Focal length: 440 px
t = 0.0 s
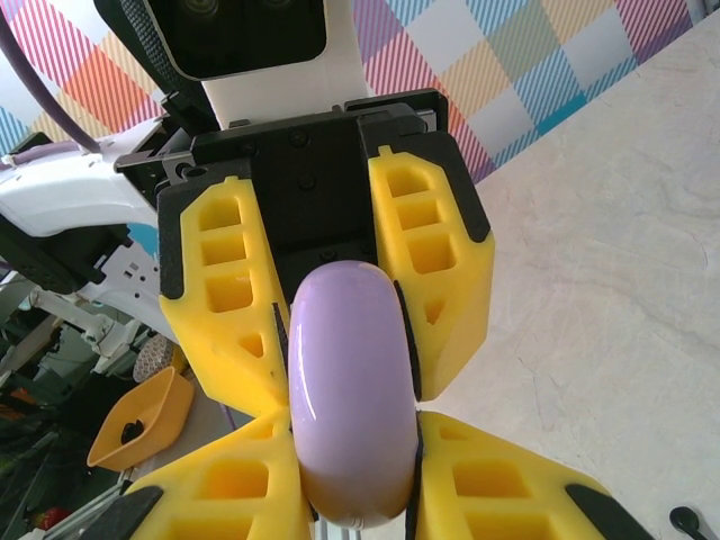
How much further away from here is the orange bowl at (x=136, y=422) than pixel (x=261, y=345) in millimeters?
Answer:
by 842 millimeters
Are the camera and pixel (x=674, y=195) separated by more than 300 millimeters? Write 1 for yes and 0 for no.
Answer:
1
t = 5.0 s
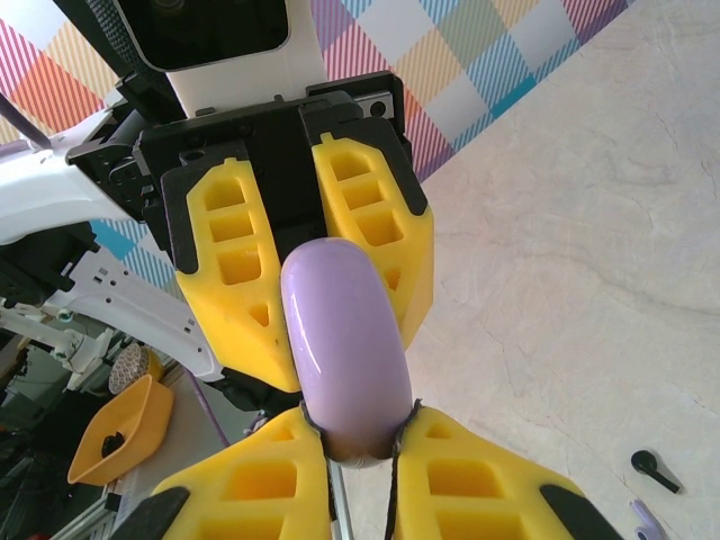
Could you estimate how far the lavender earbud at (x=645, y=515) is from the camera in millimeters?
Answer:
About 306 millimeters from the camera.
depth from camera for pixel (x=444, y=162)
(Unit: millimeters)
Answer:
Close to 806 millimeters.
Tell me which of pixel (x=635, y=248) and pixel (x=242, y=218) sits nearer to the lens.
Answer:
Pixel (x=242, y=218) is nearer.
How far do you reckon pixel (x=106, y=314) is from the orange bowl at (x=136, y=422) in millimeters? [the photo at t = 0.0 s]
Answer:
Estimated: 588 millimeters.
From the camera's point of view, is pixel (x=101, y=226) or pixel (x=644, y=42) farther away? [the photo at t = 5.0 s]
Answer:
Pixel (x=101, y=226) lies farther out.
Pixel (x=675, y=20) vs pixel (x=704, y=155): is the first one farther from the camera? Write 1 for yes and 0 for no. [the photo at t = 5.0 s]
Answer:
1
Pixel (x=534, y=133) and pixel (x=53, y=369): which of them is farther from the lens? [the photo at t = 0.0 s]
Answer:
Pixel (x=53, y=369), it's more distant.
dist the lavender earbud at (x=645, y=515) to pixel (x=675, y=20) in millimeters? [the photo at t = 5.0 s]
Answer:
That's roughly 600 millimeters.
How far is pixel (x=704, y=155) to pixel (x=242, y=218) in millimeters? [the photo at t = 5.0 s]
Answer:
approx 501 millimeters
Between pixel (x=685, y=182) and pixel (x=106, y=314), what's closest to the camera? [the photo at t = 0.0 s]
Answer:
Pixel (x=685, y=182) is closer.
